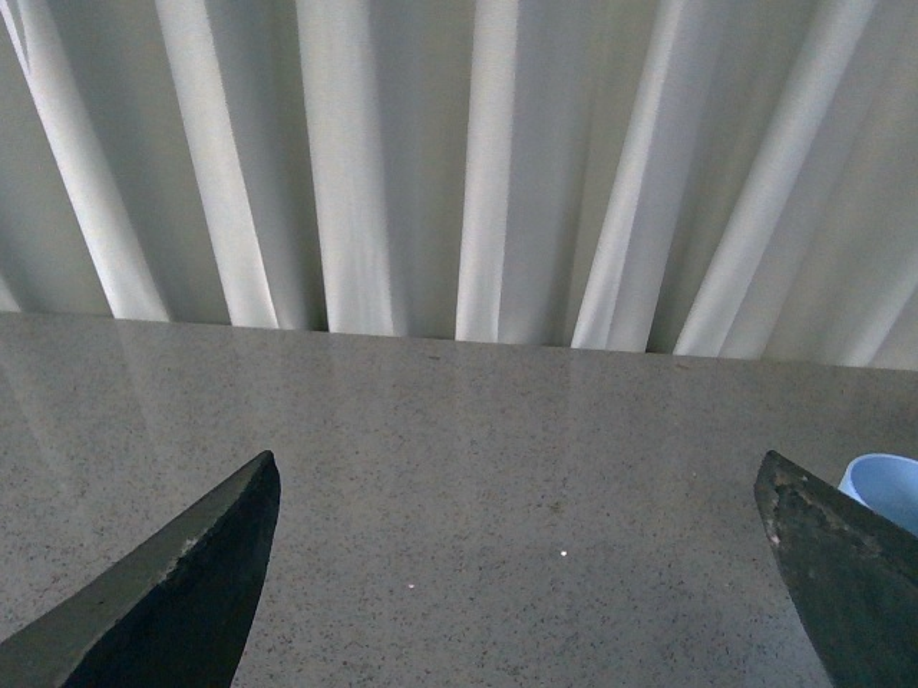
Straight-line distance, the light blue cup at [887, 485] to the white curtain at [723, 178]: 13.0 inches.
